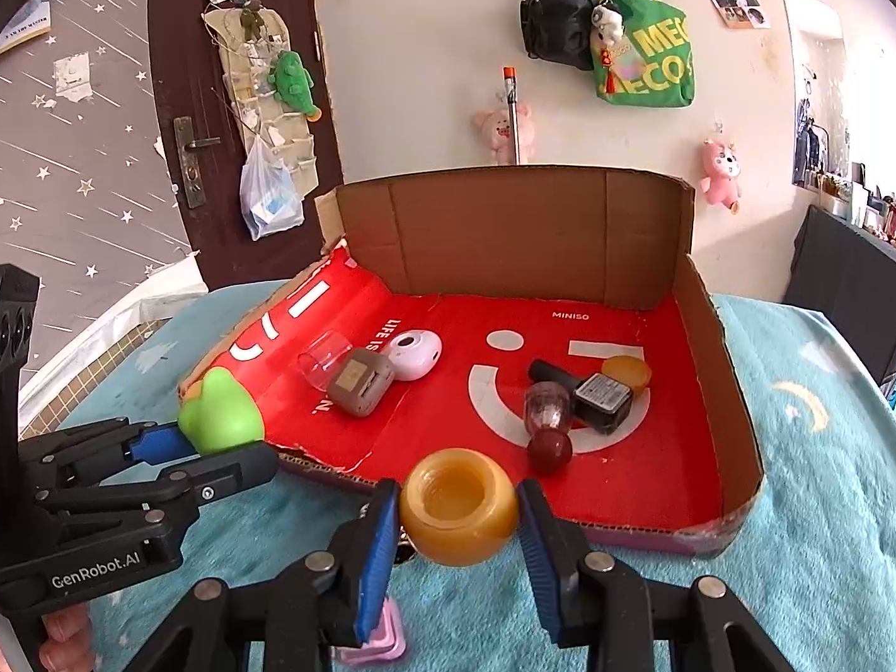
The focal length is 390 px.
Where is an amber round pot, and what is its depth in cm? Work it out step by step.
Pixel: (460, 506)
Edges: (433, 452), (484, 561)
Size in pixels = sqrt((484 - 433)^2 + (561 - 452)^2) = 120 px
Physical size: about 3.6 cm
Depth = focal length * physical size / size in pixels = 390 * 3.6 / 120 = 11.7 cm
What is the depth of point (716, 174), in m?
0.900
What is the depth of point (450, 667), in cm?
14.3
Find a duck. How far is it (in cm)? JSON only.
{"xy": [224, 415], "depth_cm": 14.1}
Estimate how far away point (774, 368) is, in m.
0.266
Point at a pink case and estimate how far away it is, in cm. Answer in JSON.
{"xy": [381, 638], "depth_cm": 14.3}
